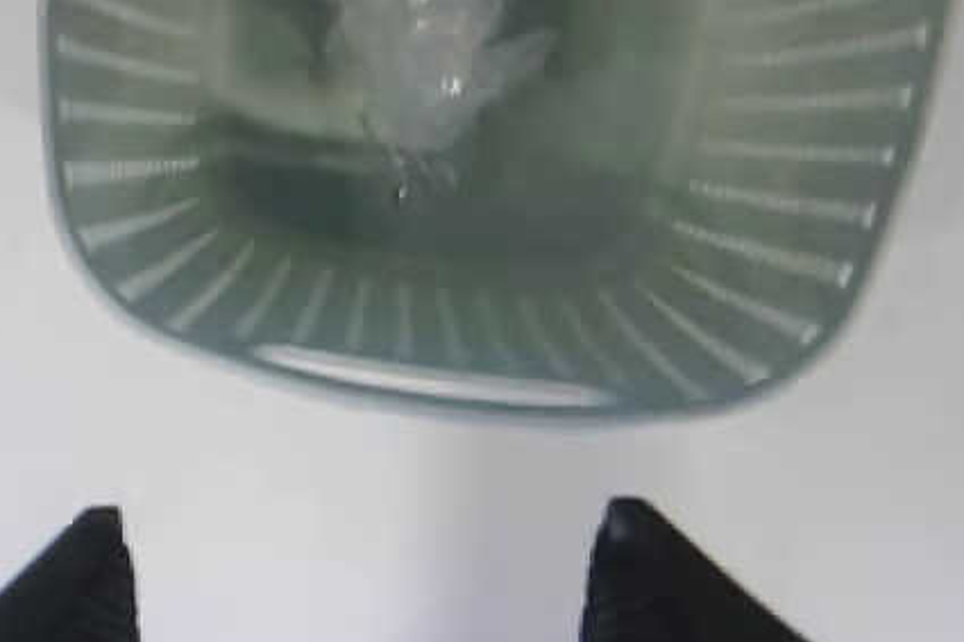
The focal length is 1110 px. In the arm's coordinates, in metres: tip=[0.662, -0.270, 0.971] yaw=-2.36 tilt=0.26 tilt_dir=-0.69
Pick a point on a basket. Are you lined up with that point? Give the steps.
Basket: pixel (318, 355)
Going straight down, the gripper lands at: (360, 331)
Gap right in the image ≈ -0.008 m
Gap up in the image ≈ -0.003 m
Image right, in the arm's axes = (cos(yaw), sin(yaw)) = (cos(-2.36), sin(-2.36)) = (-0.710, -0.704)
Image up, in the arm's axes = (-sin(yaw), cos(yaw)) = (0.704, -0.710)
Move = gap right × image right + gap up × image up = -0.008 × (-0.710, -0.704) + (-0.003) × (0.704, -0.710) = (0.004, 0.008) m
New position = tip + move = (0.662, -0.270) + (0.004, 0.008) = (0.666, -0.262) m
Distance to move = √(0.004² + 0.008²) = 0.009 m
Lined up (within 0.02 m)? 0.009 < 0.02, so yes
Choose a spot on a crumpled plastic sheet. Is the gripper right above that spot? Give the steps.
Crumpled plastic sheet: pixel (418, 14)
Going straight down, the gripper lands at: (360, 331)
Gap right in the image ≈ 0.014 m
Gap up in the image ≈ 0.069 m
Image right, in the arm's axes = (cos(yaw), sin(yaw)) = (cos(-2.36), sin(-2.36)) = (-0.710, -0.704)
Image up, in the arm's axes = (-sin(yaw), cos(yaw)) = (0.704, -0.710)
Move = gap right × image right + gap up × image up = 0.014 × (-0.710, -0.704) + 0.069 × (0.704, -0.710) = (0.039, -0.059) m
New position = tip + move = (0.662, -0.270) + (0.039, -0.059) = (0.701, -0.329) m
Distance to move = √(0.039² + (-0.059)²) = 0.071 m
Lined up (within 0.02 m)? 0.071 ≥ 0.02, so no
